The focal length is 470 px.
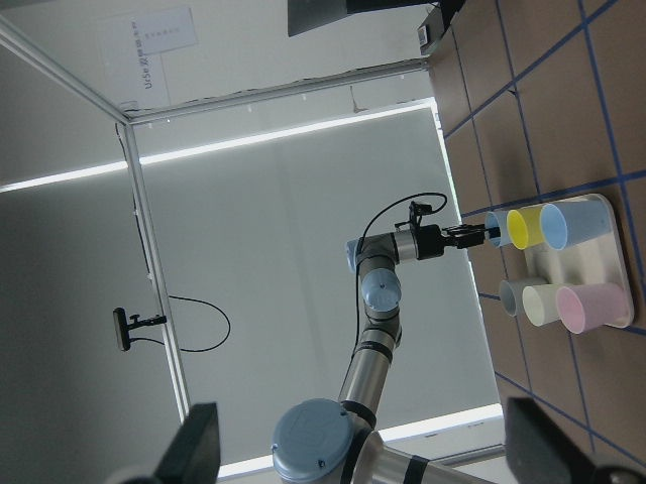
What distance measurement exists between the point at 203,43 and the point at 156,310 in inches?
70.87

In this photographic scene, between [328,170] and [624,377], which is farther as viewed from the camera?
[328,170]

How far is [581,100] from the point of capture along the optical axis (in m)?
0.745

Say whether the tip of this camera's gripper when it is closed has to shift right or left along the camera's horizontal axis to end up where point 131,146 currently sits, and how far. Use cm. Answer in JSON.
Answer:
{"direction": "left", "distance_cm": 57.0}

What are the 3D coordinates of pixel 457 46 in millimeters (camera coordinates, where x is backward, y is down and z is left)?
(-1177, -490, -332)

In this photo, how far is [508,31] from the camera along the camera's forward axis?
923 mm

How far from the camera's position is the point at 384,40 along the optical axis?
264.9 centimetres

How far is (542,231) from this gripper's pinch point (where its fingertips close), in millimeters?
723

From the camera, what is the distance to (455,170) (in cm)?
136.9

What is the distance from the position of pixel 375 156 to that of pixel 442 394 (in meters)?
1.345

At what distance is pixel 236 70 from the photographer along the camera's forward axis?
2.622 m

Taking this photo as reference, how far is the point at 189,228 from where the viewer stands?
2528 millimetres

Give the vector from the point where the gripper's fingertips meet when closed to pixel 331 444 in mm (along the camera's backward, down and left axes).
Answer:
(-447, 204, 3)

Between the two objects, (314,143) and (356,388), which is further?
(314,143)

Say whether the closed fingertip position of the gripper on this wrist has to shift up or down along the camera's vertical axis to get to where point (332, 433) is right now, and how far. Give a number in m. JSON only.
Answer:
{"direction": "down", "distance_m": 0.195}

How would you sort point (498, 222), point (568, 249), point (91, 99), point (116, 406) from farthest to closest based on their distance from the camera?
point (116, 406)
point (91, 99)
point (498, 222)
point (568, 249)

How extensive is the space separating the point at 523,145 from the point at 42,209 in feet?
8.061

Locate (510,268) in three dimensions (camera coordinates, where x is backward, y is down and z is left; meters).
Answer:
(-1.147, 0.065, -0.452)

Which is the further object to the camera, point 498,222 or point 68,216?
point 68,216

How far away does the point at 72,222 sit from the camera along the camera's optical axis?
8.211 ft

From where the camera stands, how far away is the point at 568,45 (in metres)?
0.750

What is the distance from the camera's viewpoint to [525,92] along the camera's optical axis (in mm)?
907

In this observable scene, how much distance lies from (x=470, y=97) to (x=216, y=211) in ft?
5.500

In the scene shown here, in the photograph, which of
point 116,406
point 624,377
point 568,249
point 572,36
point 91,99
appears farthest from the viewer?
point 116,406

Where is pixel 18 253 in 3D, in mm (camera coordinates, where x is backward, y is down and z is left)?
(-2494, 61, 1634)

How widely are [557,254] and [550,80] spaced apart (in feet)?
1.077

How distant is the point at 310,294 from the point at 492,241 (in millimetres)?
1605
